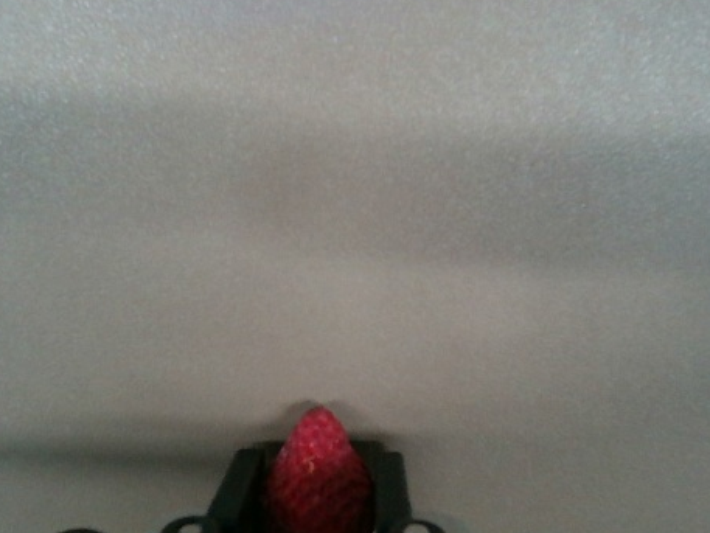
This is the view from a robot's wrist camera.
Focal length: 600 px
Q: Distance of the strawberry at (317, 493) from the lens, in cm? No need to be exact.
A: 14 centimetres
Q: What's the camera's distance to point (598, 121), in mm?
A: 137 millimetres
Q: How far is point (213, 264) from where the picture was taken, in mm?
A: 142 millimetres
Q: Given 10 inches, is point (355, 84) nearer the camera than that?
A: yep
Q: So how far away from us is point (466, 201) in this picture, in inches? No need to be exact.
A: 6 inches
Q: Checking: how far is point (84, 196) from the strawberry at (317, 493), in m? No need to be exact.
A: 0.09 metres
